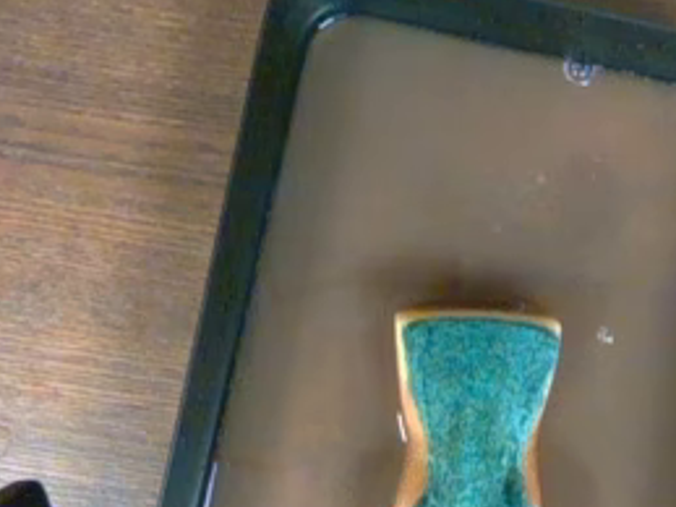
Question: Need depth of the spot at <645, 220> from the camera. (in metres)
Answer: It's about 0.293 metres away.

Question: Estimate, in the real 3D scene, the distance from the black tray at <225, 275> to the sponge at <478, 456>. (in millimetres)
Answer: They're about 99 millimetres apart.

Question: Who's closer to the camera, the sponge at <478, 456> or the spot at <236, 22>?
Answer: Going with the sponge at <478, 456>.

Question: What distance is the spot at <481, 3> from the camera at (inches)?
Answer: It's roughly 10.8 inches from the lens.

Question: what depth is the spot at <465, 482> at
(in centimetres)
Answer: The depth is 26.8 centimetres.

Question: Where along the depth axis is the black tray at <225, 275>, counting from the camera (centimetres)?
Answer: 28.2 centimetres, roughly.

